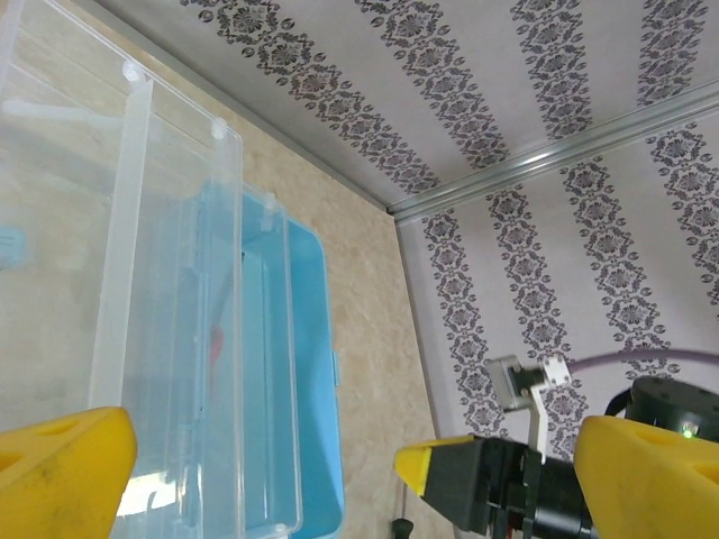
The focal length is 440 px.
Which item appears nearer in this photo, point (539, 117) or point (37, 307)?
point (37, 307)

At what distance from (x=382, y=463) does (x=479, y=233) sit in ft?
1.518

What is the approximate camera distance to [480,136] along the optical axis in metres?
0.719

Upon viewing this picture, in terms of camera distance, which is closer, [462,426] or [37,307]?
[37,307]

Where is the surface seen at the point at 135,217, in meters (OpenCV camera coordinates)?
(-0.100, -0.026, 0.202)

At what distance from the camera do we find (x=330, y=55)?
50.8cm

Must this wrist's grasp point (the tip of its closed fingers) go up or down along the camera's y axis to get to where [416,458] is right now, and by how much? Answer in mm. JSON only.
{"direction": "down", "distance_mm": 99}

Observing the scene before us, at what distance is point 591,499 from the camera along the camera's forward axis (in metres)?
0.089

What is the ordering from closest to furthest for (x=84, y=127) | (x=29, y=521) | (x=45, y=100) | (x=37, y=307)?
1. (x=29, y=521)
2. (x=37, y=307)
3. (x=45, y=100)
4. (x=84, y=127)

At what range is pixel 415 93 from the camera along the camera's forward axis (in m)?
0.595

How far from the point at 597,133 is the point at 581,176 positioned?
0.074 meters

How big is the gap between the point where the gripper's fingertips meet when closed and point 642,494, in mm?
52

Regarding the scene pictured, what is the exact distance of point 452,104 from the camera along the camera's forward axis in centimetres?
63.2

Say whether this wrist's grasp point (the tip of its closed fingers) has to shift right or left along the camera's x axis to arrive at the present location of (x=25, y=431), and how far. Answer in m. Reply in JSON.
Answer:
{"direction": "left", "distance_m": 0.059}

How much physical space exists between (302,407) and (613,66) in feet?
1.997

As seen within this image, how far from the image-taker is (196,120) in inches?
9.94

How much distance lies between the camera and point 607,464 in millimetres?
84

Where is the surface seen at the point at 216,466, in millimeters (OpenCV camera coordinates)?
(-73, 104, 236)

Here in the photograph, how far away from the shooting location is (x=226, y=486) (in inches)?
9.13

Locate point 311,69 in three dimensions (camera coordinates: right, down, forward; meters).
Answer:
(-0.048, -0.243, 0.524)

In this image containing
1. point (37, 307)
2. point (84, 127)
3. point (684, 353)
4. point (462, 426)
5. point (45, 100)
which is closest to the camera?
point (37, 307)

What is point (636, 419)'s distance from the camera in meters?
0.275

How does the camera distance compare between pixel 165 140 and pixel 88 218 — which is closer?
pixel 165 140

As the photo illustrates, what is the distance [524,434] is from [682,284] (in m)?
0.335

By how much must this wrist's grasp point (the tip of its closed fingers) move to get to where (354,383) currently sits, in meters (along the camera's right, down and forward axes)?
(0.002, 0.106, 0.471)

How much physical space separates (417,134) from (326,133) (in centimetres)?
14.5

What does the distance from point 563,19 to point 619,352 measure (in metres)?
0.481
